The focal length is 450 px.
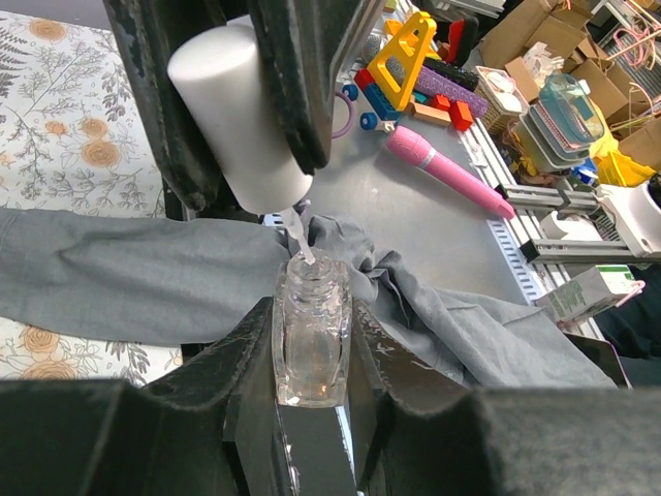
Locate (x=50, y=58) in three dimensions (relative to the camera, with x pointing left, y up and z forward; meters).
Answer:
(0.347, 0.234, 0.536)

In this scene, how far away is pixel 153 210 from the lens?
479mm

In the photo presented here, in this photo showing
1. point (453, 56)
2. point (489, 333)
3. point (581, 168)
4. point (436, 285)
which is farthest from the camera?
point (581, 168)

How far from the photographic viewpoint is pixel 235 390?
7.4 centimetres

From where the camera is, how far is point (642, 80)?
3.229 metres

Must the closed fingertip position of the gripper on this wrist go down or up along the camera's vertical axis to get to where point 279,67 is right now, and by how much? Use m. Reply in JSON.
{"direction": "up", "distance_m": 0.048}

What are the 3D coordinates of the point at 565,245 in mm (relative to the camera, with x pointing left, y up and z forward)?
(-378, 4, 722)

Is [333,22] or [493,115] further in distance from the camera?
[493,115]

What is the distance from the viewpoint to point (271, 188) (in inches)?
3.20

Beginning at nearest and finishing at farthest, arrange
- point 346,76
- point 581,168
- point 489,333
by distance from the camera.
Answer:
point 489,333
point 346,76
point 581,168

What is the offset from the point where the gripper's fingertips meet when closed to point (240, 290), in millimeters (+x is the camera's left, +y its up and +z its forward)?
(78, -20, 265)

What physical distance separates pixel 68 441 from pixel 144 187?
1.654 ft

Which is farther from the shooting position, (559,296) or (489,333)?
(559,296)

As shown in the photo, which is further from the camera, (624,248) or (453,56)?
(453,56)

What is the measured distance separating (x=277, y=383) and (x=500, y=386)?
398mm

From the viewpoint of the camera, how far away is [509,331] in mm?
568

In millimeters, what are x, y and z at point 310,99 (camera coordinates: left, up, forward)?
(3, 23, 70)

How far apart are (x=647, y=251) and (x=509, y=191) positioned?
28.5cm

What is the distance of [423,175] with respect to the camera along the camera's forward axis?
2.331 ft

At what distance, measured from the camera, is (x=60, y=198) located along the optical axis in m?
0.443

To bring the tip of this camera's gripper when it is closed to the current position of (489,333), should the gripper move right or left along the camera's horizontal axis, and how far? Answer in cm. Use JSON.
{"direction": "right", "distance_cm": 18.5}

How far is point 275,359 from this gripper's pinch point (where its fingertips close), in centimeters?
3.4

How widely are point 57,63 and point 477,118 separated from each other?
0.707 metres

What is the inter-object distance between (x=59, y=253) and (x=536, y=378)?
1.649 feet

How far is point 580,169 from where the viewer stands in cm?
248.7

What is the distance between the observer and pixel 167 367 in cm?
39.7

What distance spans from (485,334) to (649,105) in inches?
129.32
